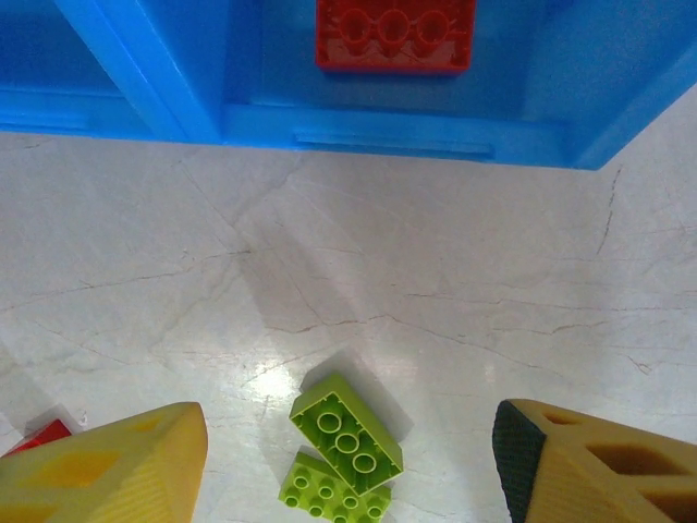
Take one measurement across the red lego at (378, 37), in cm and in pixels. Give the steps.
Actual size ~ 6.5 cm
Edge pixels: (316, 37), (472, 37)
Size in pixels = 472 - 316 = 156 px
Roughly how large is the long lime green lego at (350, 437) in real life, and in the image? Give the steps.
Actual size ~ 6.7 cm
Edge pixels: (309, 389), (387, 480)
Size in pixels = sqrt((387 - 309)**2 + (480 - 389)**2) = 120 px
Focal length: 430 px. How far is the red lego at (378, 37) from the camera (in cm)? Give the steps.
Distance = focal length * actual size / size in pixels = 430 * 6.5 / 156 = 17.9 cm
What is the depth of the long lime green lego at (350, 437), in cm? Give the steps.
Distance = focal length * actual size / size in pixels = 430 * 6.7 / 120 = 24.0 cm
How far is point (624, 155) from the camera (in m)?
0.204
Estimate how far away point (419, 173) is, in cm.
21.4
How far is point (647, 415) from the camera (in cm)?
24.0
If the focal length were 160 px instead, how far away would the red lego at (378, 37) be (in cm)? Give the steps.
Distance = focal length * actual size / size in pixels = 160 * 6.5 / 156 = 6.7 cm
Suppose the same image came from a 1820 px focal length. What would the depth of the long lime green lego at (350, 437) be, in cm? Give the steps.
Distance = focal length * actual size / size in pixels = 1820 * 6.7 / 120 = 101.6 cm
